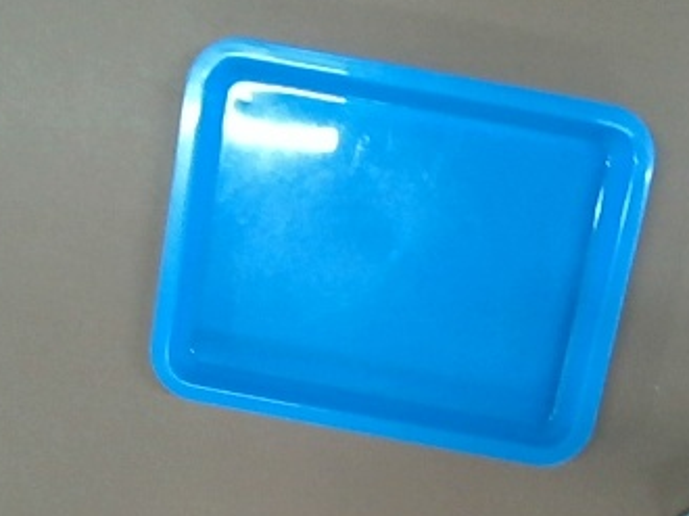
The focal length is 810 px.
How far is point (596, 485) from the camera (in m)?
0.636
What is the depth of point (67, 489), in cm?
64.9
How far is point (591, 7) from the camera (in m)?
0.579
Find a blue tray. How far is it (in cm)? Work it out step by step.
Location: (399, 245)
Edges: (169, 211), (624, 293)
Size in the image = √((624 - 169)² + (293 - 211)²) = 462 px
True size ≈ 33.3 cm
Distance = focal length · true size / size in the image = 810 · 33.3 / 462 = 58.4 cm
